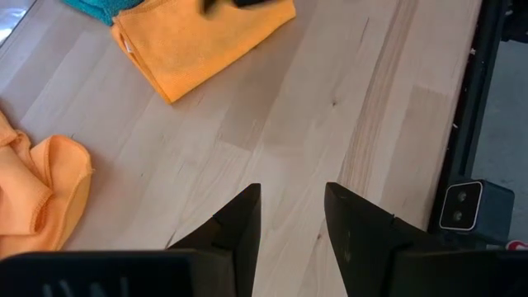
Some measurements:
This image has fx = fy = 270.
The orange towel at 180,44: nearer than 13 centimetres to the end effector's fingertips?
no
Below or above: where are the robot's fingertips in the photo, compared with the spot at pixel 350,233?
above
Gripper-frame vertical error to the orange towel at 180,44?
up by 6.6 centimetres
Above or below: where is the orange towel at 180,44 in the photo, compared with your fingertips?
above
